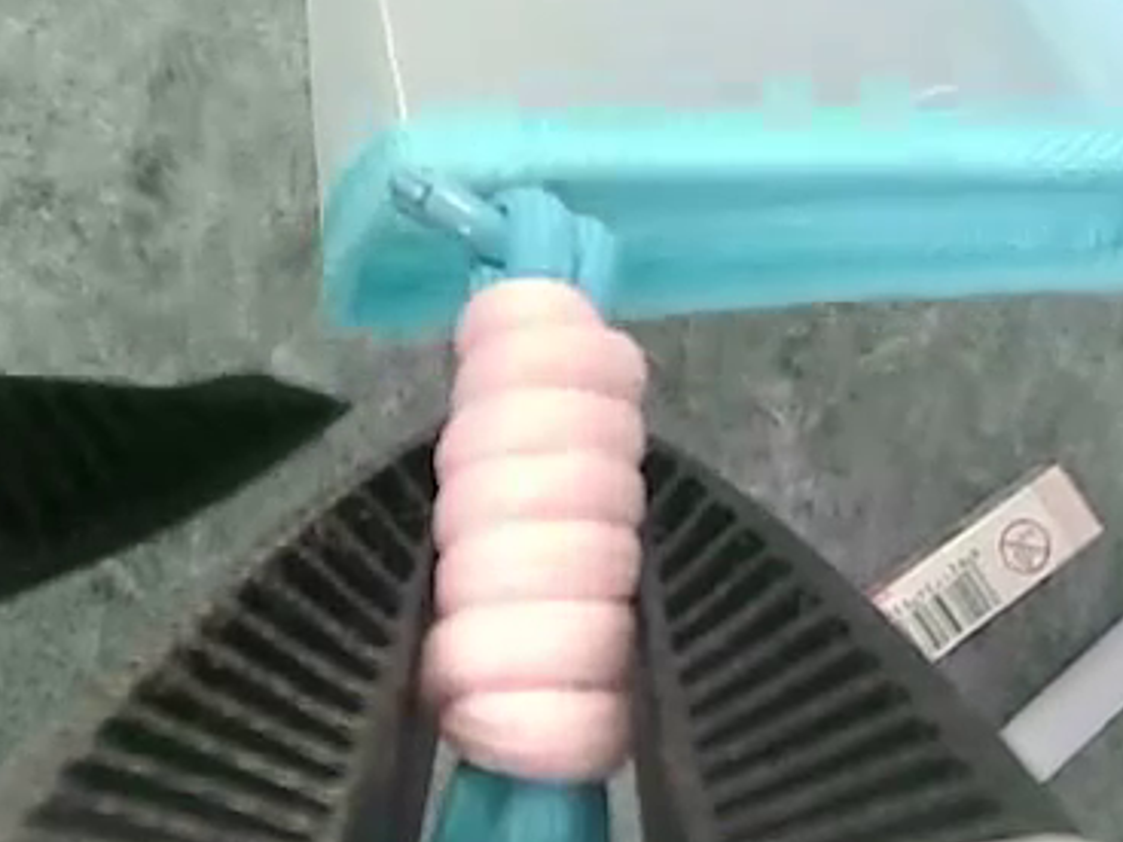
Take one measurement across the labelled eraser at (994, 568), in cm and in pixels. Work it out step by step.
Actual size ≈ 1.7 cm
Opposite edges: (965, 529), (1018, 600)
Size in the image = √((1018 − 965)² + (600 − 529)²) = 89 px
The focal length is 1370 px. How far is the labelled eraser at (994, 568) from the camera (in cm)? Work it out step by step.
Distance from the camera = focal length × actual size / size in the image = 1370 × 1.7 / 89 = 26.2 cm
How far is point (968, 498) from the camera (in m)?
0.28
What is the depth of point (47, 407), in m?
0.13
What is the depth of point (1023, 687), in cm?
27.8
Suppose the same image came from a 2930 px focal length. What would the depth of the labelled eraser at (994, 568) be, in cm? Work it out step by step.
Distance from the camera = focal length × actual size / size in the image = 2930 × 1.7 / 89 = 56.0 cm
